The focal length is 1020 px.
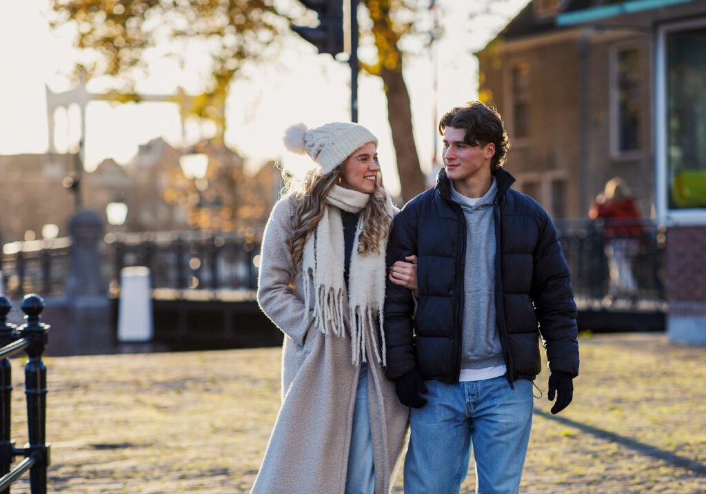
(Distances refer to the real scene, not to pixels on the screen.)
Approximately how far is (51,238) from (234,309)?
121 feet

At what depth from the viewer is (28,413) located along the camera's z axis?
15.6 ft

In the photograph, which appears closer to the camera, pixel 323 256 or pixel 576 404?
pixel 323 256

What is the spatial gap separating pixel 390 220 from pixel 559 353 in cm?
80

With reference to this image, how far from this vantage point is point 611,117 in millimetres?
25797

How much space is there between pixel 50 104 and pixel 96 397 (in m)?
27.8

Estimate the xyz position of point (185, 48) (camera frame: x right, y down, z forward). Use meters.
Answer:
(-2.90, -3.44, 17.61)

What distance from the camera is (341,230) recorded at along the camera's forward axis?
3.91 meters

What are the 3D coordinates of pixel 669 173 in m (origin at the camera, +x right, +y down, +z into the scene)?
(4.08, -0.95, 13.09)

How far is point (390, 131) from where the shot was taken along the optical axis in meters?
17.3

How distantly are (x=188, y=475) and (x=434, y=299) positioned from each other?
2797 millimetres

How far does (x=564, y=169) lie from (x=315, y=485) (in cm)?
2442

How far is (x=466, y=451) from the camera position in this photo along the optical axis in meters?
3.86

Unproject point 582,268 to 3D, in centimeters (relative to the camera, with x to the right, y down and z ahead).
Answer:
(350, 33, 1548)

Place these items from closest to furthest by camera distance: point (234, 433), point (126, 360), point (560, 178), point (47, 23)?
1. point (234, 433)
2. point (126, 360)
3. point (47, 23)
4. point (560, 178)

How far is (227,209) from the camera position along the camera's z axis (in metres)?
41.9

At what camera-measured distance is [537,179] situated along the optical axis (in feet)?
92.4

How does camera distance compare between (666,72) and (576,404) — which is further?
(666,72)

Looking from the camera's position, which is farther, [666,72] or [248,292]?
[248,292]

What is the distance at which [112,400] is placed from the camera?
8.93 m

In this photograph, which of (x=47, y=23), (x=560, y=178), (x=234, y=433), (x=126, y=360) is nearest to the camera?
(x=234, y=433)

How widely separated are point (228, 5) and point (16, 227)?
54.8 m

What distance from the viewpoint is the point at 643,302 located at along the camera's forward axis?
14852 millimetres
